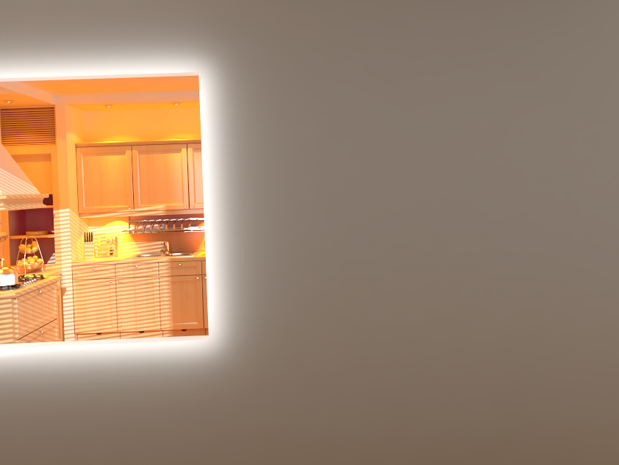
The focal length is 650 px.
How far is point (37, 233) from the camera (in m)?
6.933
